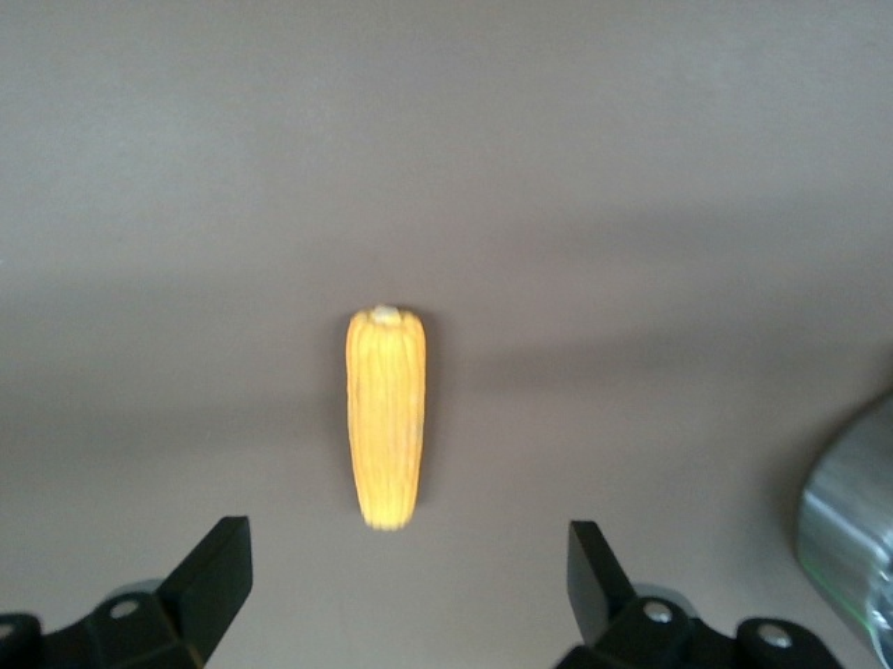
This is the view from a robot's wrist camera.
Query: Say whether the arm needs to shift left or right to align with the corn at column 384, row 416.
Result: left
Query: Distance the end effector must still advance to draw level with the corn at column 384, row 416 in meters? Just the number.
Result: 0.177
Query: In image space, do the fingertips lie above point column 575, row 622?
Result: yes
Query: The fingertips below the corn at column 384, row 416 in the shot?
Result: yes
